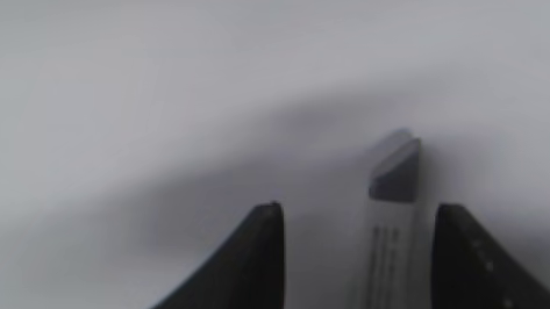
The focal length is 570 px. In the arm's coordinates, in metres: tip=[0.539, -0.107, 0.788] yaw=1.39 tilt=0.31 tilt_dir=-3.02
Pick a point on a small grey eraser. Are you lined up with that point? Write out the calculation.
Small grey eraser: pixel (390, 277)
Spot straight below the gripper: (355, 242)
Offset right in the image ≈ 0.007 m
Offset up in the image ≈ -0.007 m
Image right, in the arm's axes = (cos(yaw), sin(yaw)) = (cos(1.39), sin(1.39)) = (0.180, 0.984)
Image up, in the arm's axes = (-sin(yaw), cos(yaw)) = (-0.984, 0.180)
Move = offset right × image right + offset up × image up = 0.007 × (0.180, 0.984) + (-0.007) × (-0.984, 0.180) = (0.008, 0.006) m
Goal = tip + move = (0.539, -0.107) + (0.008, 0.006) = (0.547, -0.101) m
Distance to move = √(0.008² + 0.006²) = 0.010 m
Lined up (within 0.02 m)? 0.010 < 0.02, so yes
